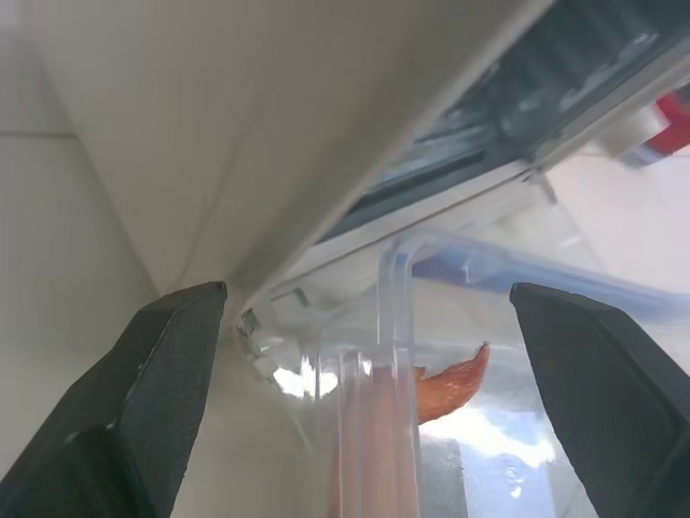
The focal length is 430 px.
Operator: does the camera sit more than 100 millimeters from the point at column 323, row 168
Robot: No.
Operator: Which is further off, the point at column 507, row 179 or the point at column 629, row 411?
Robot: The point at column 507, row 179.
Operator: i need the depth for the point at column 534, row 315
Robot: Approx. 93 millimeters.
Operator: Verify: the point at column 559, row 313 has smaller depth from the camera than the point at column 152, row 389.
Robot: No.
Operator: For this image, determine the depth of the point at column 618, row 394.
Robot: Approx. 66 millimeters.
